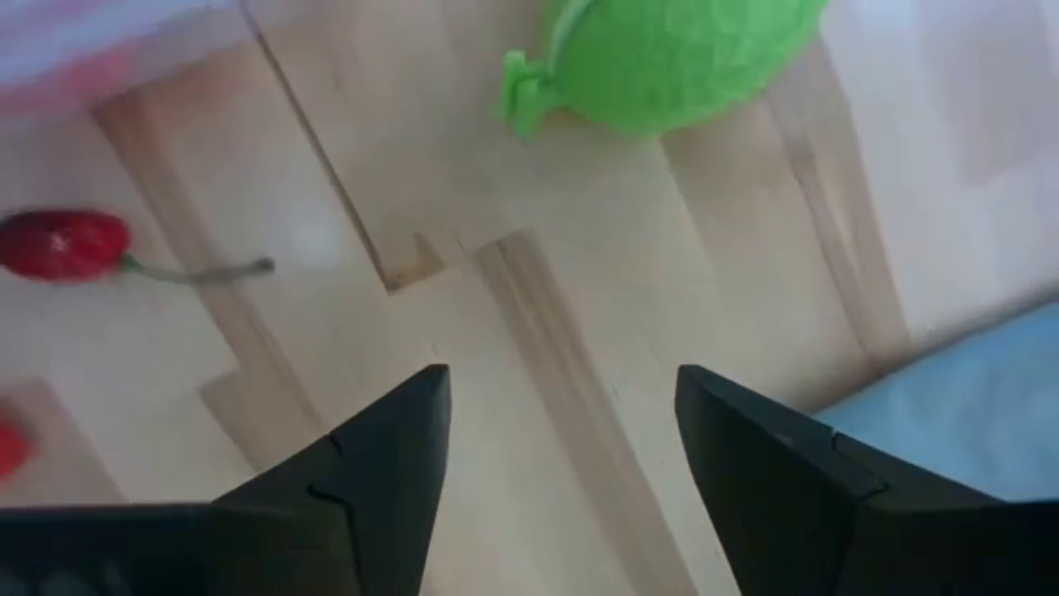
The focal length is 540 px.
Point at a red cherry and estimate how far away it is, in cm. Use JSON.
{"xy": [63, 245], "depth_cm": 12.0}
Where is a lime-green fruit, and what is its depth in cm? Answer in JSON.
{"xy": [652, 60], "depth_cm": 11.3}
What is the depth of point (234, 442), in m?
0.147
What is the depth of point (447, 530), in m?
0.161
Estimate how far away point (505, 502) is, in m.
0.163
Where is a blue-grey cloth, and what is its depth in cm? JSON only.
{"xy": [957, 414], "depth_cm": 17.5}
